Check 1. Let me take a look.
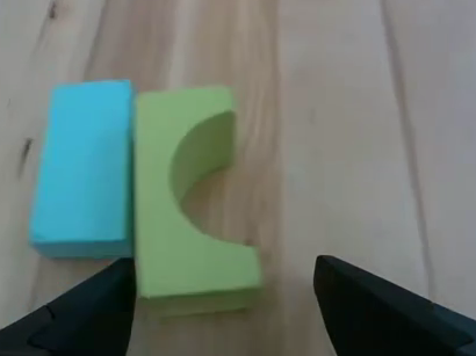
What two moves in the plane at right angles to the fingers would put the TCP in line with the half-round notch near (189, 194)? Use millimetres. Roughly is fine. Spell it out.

ten millimetres left and seventeen millimetres up

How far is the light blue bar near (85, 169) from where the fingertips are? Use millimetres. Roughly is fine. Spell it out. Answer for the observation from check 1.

fifty-three millimetres

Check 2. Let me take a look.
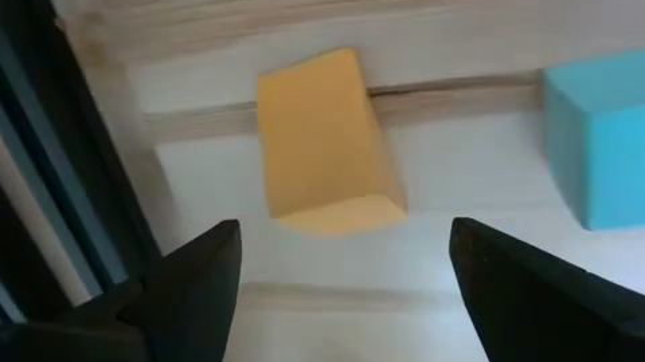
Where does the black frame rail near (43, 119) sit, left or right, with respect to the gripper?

left

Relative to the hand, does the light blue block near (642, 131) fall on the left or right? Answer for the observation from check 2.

right

